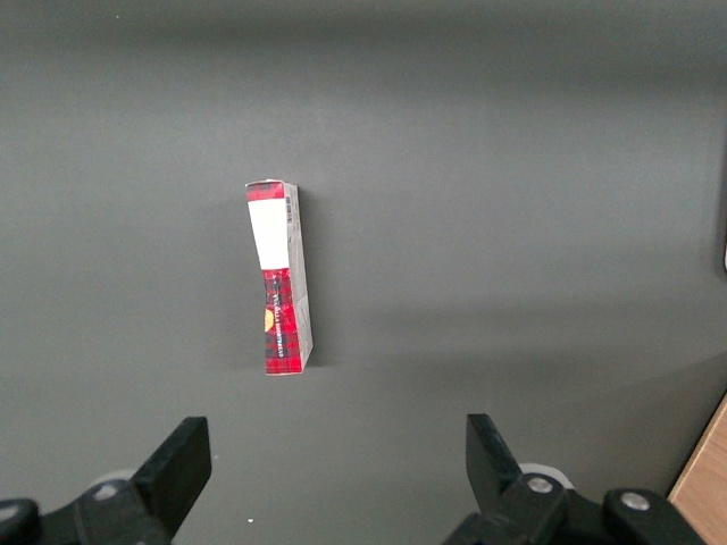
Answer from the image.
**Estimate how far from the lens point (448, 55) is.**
488 millimetres

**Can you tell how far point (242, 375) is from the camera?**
559 millimetres

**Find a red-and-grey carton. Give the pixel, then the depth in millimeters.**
(278, 278), 478 millimetres

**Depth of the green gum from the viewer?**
No green gum in view, so I can't say.

